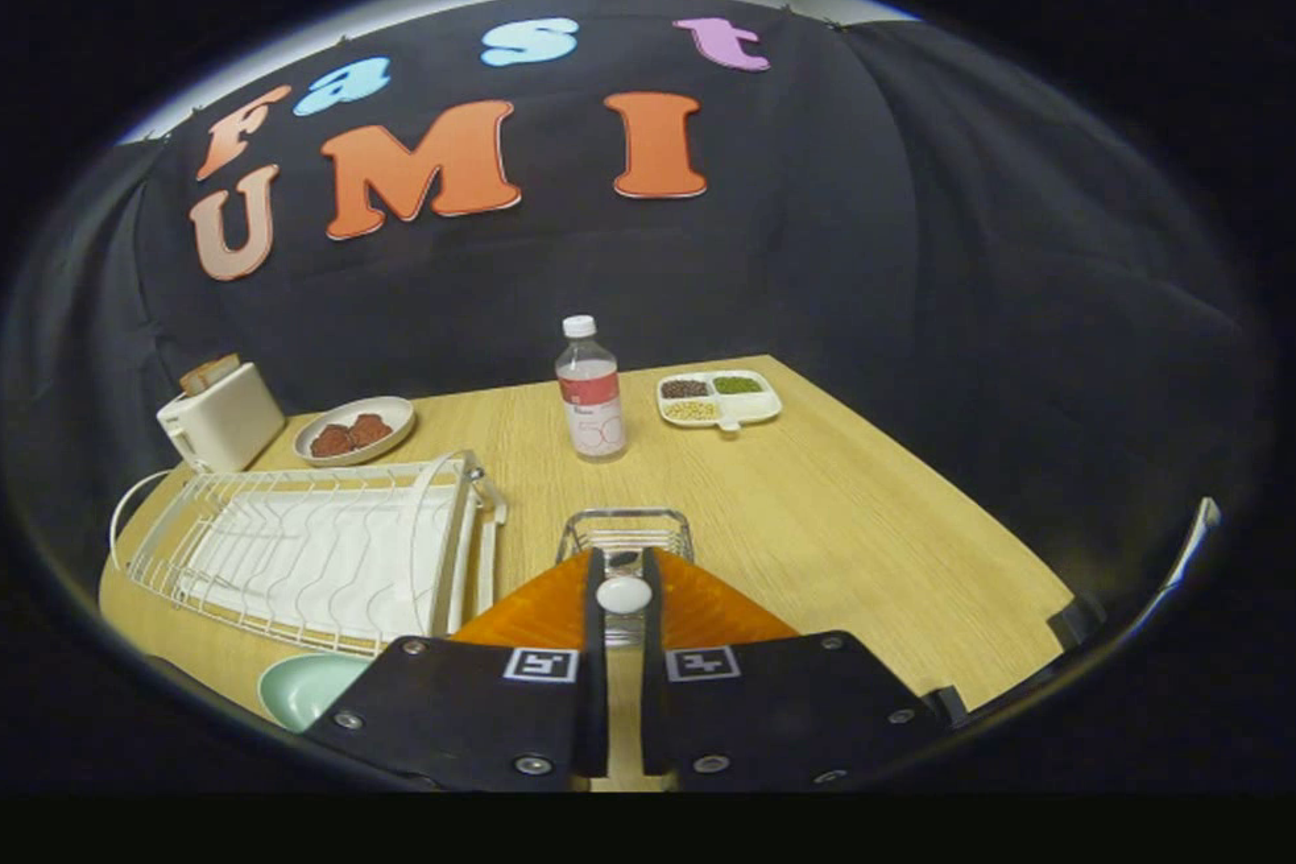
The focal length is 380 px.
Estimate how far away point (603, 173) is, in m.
0.44
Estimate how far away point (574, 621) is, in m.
0.10
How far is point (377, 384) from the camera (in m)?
0.54
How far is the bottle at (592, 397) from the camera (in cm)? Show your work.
True size ≈ 14.8 cm
Edge pixels: (574, 315), (607, 459)
Size in pixels = sqrt((607 - 574)^2 + (459 - 315)^2) = 148 px
Depth = focal length * true size / size in pixels = 380 * 14.8 / 148 = 38.0 cm
